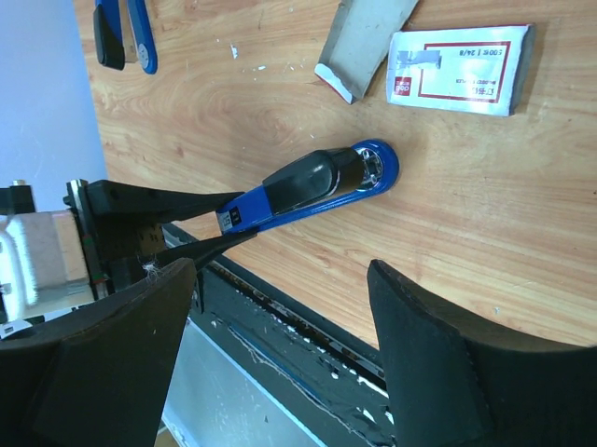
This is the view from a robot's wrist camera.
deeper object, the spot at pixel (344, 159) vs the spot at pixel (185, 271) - The spot at pixel (344, 159).
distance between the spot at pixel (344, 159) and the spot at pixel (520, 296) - 4.9 inches.
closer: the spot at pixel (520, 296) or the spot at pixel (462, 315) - The spot at pixel (462, 315).
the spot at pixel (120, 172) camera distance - 26.1 inches.
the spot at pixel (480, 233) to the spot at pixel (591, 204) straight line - 2.1 inches.
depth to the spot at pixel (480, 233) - 8.1 inches.
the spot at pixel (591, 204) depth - 6.5 inches.
